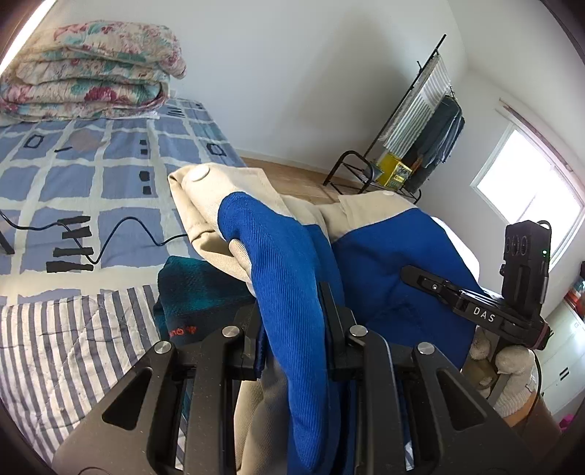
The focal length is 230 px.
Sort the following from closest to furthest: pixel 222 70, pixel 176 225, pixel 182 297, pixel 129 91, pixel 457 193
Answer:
pixel 182 297
pixel 176 225
pixel 129 91
pixel 222 70
pixel 457 193

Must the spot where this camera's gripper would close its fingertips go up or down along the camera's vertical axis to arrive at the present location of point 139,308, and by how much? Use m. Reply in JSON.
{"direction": "down", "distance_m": 0.058}

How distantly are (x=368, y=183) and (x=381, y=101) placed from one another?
939 millimetres

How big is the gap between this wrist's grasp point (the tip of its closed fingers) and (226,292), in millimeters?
96

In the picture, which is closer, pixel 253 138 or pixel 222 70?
pixel 222 70

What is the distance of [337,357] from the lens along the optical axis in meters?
0.067

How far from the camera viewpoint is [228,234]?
9.8cm

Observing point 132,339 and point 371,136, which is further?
point 371,136

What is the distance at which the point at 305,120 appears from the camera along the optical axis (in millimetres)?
1603

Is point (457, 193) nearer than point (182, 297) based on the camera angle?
No

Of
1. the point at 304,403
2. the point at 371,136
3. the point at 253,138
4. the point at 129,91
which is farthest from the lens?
the point at 371,136

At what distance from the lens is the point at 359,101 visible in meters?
1.690

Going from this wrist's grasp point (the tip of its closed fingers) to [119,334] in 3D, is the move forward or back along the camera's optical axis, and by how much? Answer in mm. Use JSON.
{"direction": "forward", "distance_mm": 46}

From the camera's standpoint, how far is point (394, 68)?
4.986 ft

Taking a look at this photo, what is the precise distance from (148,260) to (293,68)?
4.882 feet

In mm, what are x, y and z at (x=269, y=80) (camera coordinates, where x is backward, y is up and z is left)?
(-1220, 977, 150)

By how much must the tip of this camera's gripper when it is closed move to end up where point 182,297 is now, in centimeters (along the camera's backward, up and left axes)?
(-4.9, -2.5, 9.9)

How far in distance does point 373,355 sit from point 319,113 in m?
1.843

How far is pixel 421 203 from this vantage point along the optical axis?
2810 mm

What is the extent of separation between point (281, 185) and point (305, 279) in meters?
1.393

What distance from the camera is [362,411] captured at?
0.044 meters

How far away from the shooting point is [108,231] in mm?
265

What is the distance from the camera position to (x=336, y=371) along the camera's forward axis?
64 millimetres

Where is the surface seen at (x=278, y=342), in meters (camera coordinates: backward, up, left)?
(-0.070, -0.038, 0.005)

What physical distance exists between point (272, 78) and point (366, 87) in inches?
35.51

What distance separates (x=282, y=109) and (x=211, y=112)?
1.695 feet

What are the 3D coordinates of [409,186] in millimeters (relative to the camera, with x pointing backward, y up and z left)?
(-2235, 502, -1299)
